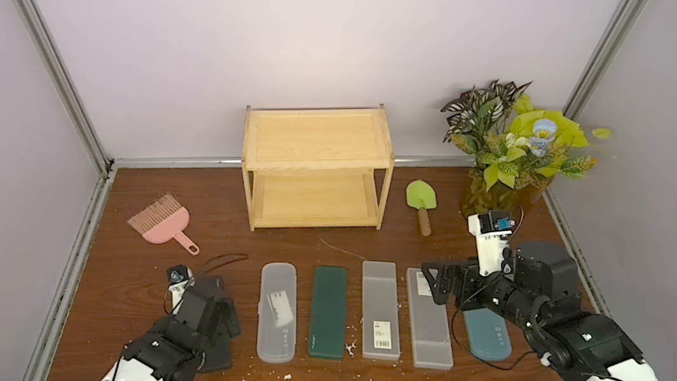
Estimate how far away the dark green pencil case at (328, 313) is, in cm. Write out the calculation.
Endpoints: (326, 360), (329, 266)
True size ≈ 19.9 cm
Size in pixels = √((329 − 326)² + (360 − 266)²) = 94 px
Focal length ≈ 460 px
Depth = focal length × true size ÷ size in pixels = 460 × 19.9 ÷ 94 = 97.4 cm
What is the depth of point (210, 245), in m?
1.081
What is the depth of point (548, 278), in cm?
54.1
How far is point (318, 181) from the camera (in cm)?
116.9
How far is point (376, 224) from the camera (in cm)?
108.5
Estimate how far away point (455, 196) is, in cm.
114.7
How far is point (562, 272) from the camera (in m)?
0.536
